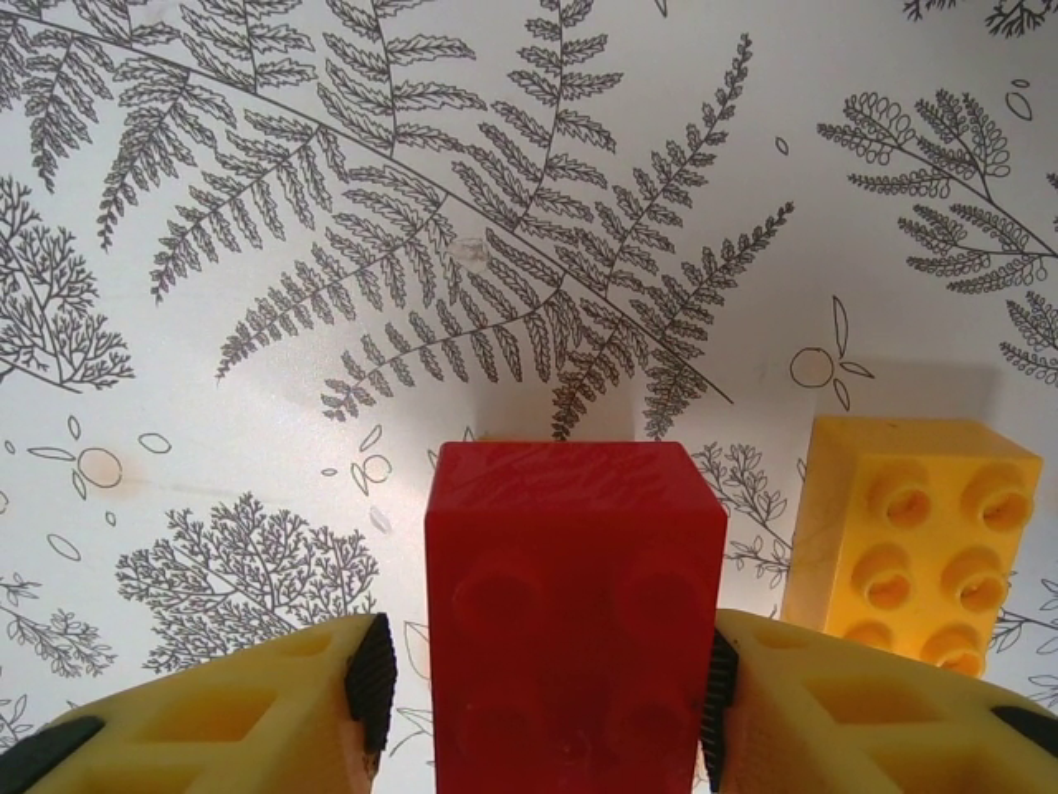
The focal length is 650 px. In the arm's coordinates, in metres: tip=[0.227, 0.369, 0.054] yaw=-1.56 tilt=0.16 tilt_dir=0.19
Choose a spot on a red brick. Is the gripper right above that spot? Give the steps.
Red brick: at (576, 597)
Where the gripper would land: (542, 642)
Offset right in the picture ~ 0.005 m
Offset up in the picture ~ 0.015 m
Picture right, in the arm's axes = (cos(yaw), sin(yaw)) = (cos(-1.56), sin(-1.56)) = (0.011, -1.000)
Picture up, in the arm's axes = (-sin(yaw), cos(yaw)) = (1.000, 0.011)
Move = offset right * picture right + offset up * picture up = 0.005 * (0.011, -1.000) + 0.015 * (1.000, 0.011) = (0.015, -0.005) m
Target = tip + move = (0.227, 0.369) + (0.015, -0.005) = (0.242, 0.364) m
Length of the move = sqrt(0.015**2 + (-0.005)**2) = 0.016 m
Lined up (within 0.02 m)? 0.016 < 0.02, so yes
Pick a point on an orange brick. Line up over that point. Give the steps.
Orange brick: at (905, 528)
Where the gripper would land: (542, 642)
Offset right in the picture ~ 0.061 m
Offset up in the picture ~ 0.007 m
Picture right, in the arm's axes = (cos(yaw), sin(yaw)) = (cos(-1.56), sin(-1.56)) = (0.011, -1.000)
Picture up, in the arm's axes = (-sin(yaw), cos(yaw)) = (1.000, 0.011)
Move = offset right * picture right + offset up * picture up = 0.061 * (0.011, -1.000) + 0.007 * (1.000, 0.011) = (0.008, -0.061) m
Target = tip + move = (0.227, 0.369) + (0.008, -0.061) = (0.235, 0.308) m
Length of the move = sqrt(0.008**2 + (-0.061)**2) = 0.062 m
Lined up already (within 0.02 m)? 0.062 >= 0.02, so no
